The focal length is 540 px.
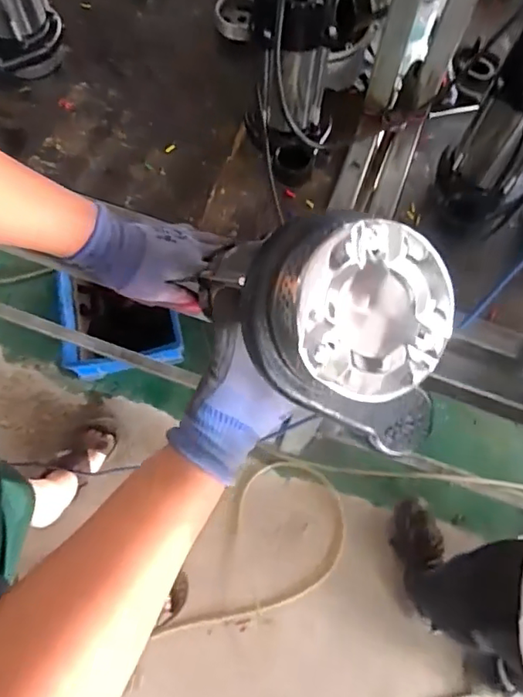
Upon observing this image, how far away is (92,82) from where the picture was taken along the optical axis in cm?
82.4

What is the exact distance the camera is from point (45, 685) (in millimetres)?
316

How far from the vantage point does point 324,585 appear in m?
1.34

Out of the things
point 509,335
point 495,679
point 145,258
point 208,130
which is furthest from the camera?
point 495,679

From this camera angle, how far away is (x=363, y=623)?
1296mm

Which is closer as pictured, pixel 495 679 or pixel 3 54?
pixel 3 54

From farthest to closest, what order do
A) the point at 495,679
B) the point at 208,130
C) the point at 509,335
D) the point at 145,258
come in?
1. the point at 495,679
2. the point at 208,130
3. the point at 509,335
4. the point at 145,258

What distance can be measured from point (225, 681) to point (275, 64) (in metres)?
1.24

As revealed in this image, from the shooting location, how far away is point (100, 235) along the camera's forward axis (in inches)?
20.12

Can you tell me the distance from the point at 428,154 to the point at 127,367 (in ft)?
3.11

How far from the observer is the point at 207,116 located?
80.2 centimetres

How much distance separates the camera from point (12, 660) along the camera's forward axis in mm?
326

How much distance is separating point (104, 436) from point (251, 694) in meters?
0.65

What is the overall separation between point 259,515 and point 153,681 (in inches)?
15.90

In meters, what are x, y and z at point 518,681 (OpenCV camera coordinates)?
(0.525, 0.671, 1.178)

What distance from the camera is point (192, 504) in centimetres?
38.5

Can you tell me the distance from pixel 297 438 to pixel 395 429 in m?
0.91

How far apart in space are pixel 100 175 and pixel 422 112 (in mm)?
487

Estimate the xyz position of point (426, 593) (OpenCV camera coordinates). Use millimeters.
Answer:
(343, 503, 1187)

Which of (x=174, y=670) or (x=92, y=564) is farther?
(x=174, y=670)

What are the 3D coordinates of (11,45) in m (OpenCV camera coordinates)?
(-0.366, -0.446, 0.762)

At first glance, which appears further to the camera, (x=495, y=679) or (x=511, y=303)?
(x=495, y=679)

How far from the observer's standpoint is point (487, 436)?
4.782ft
